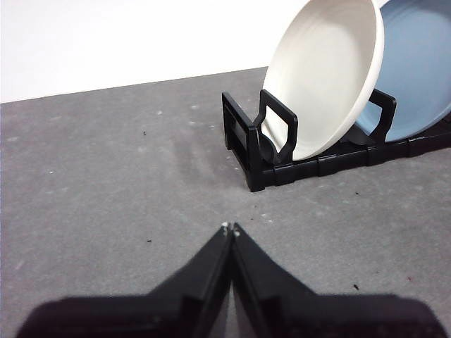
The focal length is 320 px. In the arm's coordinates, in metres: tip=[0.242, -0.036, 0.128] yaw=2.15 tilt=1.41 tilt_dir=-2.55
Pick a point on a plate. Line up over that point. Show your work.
Plate: pixel (325, 66)
Where the gripper would land: below the picture
Error right in the picture ≈ 0.112 m
Error up in the picture ≈ 0.301 m
Picture right, in the arm's axes = (cos(yaw), sin(yaw)) = (cos(2.15), sin(2.15)) = (-0.547, 0.837)
Picture up, in the arm's axes = (-sin(yaw), cos(yaw)) = (-0.837, -0.547)
Move = error right · picture right + error up · picture up = 0.112 · (-0.547, 0.837) + 0.301 · (-0.837, -0.547) = (-0.313, -0.071) m
Target = tip + move = (0.242, -0.036) + (-0.313, -0.071) = (-0.071, -0.107) m
Distance to move = √((-0.313)² + (-0.071)²) = 0.321 m
Lined up before the move (within 0.02 m)? 0.321 ≥ 0.02, so no
